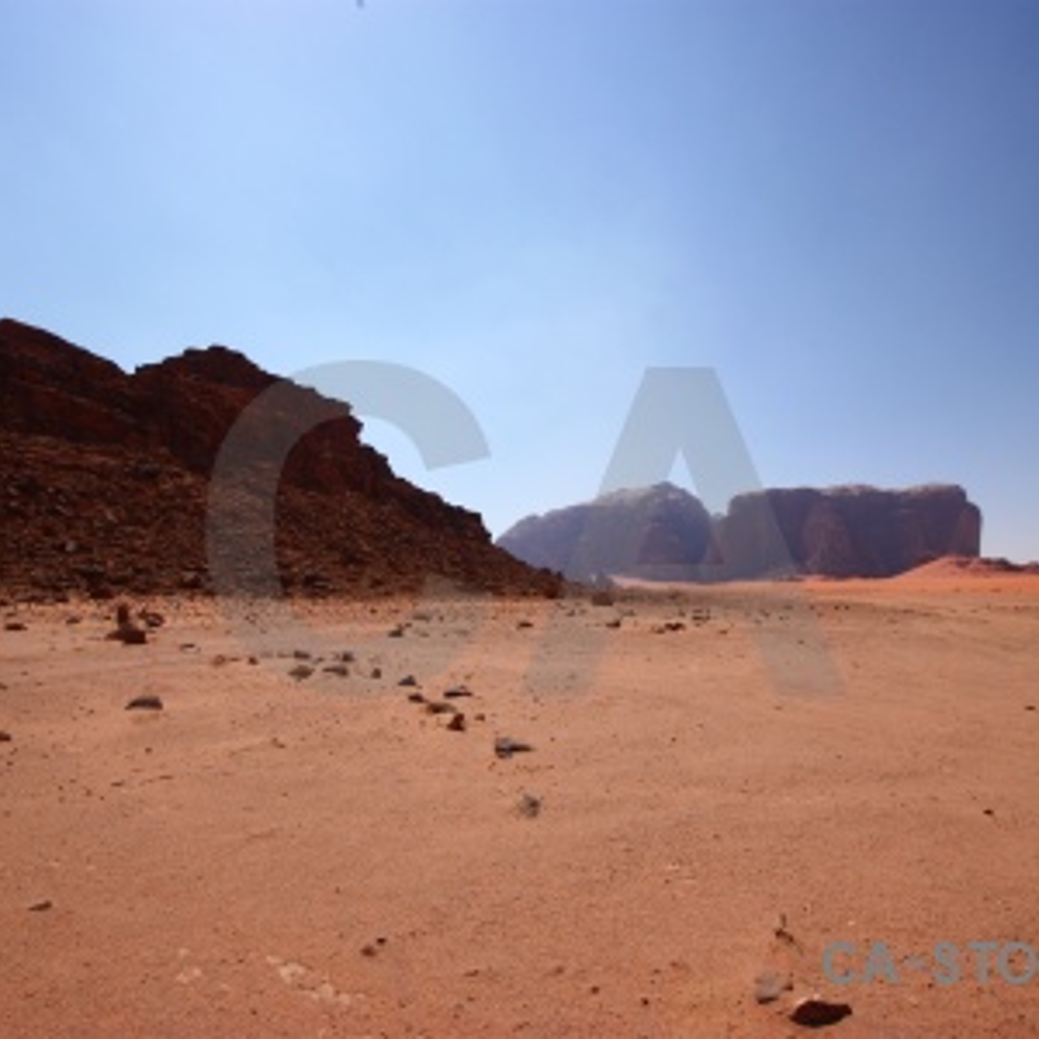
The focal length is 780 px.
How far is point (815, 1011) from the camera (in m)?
2.02
